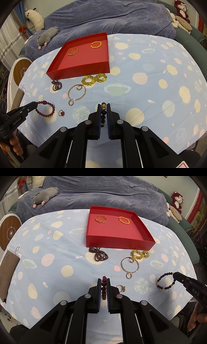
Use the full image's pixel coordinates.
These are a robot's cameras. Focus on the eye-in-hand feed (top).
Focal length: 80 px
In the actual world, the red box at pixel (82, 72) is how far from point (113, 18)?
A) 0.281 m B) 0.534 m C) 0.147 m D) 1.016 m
D

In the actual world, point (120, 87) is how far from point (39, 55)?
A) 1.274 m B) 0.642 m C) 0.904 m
A

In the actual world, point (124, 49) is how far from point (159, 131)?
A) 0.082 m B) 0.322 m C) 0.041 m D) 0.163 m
B

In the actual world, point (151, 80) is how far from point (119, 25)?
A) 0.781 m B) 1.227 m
A

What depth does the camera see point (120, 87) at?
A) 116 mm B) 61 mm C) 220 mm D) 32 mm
C

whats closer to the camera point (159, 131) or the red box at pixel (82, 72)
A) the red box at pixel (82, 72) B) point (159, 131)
B

